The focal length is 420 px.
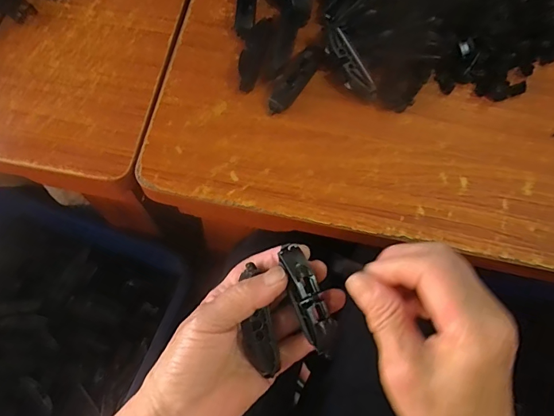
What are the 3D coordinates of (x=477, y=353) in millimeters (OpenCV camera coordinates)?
(99, 72, 211)

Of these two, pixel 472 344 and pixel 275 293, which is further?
pixel 275 293

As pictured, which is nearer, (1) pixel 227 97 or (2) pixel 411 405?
(2) pixel 411 405

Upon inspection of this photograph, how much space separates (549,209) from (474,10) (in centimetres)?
19.3

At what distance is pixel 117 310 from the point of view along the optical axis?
2.327 ft

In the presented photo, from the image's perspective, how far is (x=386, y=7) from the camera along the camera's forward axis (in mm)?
393

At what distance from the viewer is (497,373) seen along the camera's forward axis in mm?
212

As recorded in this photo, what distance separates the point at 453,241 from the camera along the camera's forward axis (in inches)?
13.60

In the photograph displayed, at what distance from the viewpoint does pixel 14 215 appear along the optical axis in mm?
660

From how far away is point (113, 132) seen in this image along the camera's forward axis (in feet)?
1.16

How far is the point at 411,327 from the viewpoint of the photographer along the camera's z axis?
244 millimetres

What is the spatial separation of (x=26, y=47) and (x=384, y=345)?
40.1 cm

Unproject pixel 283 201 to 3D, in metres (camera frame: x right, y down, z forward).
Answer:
(0.005, -0.005, 0.343)

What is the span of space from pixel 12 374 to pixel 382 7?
0.72 m

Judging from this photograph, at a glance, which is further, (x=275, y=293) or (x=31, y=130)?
(x=31, y=130)

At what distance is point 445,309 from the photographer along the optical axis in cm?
22.1

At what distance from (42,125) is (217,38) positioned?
17.9cm

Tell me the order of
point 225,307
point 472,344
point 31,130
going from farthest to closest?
point 31,130
point 225,307
point 472,344

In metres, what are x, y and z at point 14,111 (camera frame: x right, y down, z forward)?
(-0.230, -0.085, 0.355)

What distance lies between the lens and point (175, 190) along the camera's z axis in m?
0.34

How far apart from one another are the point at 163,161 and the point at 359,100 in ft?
0.60

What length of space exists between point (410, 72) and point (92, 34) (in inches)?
11.85

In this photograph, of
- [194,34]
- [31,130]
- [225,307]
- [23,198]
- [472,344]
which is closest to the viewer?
[472,344]
